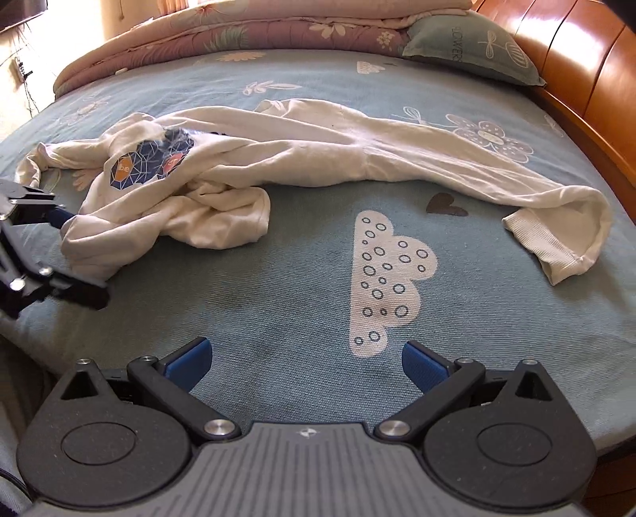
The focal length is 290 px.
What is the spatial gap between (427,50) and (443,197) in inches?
25.69

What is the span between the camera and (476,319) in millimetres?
191

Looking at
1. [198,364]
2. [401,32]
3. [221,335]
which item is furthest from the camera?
[401,32]

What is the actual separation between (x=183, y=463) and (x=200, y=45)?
3.830ft

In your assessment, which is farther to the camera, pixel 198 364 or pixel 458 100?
pixel 458 100

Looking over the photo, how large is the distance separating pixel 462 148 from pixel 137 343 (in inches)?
14.93

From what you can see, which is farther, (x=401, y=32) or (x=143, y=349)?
(x=401, y=32)

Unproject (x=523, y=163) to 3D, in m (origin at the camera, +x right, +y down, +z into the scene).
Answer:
(0.315, -0.159, 0.329)

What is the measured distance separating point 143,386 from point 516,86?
1.092 meters

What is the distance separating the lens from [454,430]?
5.3 cm

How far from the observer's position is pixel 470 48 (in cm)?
55.3

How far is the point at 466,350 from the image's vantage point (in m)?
0.177

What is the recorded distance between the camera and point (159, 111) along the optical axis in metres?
0.443

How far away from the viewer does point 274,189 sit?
0.277 meters

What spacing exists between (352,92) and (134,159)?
0.394 meters

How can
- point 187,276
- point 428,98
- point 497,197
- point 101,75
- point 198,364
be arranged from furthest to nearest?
point 101,75
point 428,98
point 497,197
point 187,276
point 198,364

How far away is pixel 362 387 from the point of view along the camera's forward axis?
0.551 ft

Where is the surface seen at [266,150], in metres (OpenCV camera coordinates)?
(-0.038, -0.110, 0.251)

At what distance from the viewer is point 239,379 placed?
0.562 ft

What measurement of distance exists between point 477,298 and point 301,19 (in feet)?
3.296

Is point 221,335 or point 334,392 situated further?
point 221,335

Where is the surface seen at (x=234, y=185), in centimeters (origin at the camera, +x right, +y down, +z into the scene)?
(-6.5, -7.6, 24.8)

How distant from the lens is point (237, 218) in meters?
0.224
